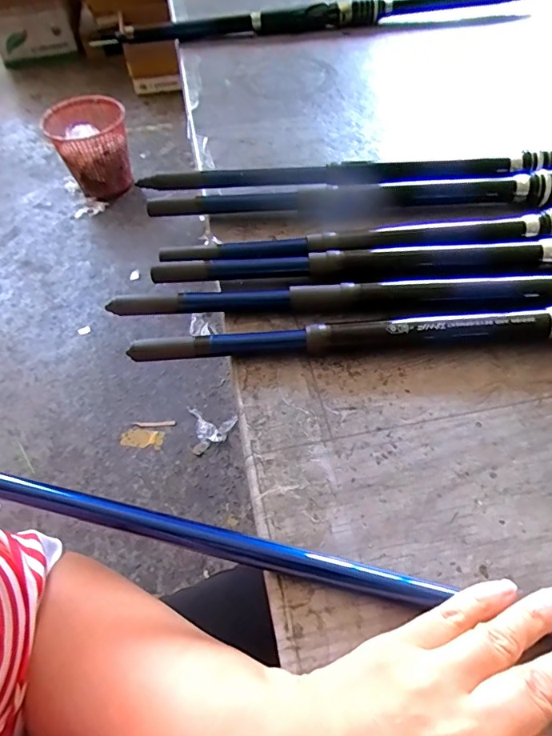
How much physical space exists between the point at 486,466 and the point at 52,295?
4.452ft

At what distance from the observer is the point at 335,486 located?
0.265m

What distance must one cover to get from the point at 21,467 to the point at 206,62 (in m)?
0.941

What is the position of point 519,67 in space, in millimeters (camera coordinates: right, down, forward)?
(295, -364, 563)

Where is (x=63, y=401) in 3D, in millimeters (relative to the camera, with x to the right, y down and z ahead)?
(-541, 85, 1184)

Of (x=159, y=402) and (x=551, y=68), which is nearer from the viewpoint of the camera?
(x=551, y=68)

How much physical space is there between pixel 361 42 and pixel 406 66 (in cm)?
8.8

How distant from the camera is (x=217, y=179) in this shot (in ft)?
1.374

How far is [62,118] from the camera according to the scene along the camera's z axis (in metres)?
1.458

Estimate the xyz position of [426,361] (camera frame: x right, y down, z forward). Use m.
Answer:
(0.102, -0.005, 0.314)

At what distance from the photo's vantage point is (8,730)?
242 millimetres

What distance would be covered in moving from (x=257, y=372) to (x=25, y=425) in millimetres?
1022

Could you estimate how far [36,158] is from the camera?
177.8 centimetres

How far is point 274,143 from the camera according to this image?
0.476 metres

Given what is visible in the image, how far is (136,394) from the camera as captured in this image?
121.0 centimetres

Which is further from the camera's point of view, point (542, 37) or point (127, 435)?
point (127, 435)

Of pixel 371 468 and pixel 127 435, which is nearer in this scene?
pixel 371 468

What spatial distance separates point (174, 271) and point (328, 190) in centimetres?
15.5

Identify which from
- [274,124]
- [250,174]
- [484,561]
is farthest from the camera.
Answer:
[274,124]

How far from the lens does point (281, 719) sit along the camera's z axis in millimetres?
178

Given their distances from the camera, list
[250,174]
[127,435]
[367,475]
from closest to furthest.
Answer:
[367,475] → [250,174] → [127,435]

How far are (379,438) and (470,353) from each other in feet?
0.307

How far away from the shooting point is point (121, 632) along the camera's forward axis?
23.9 centimetres
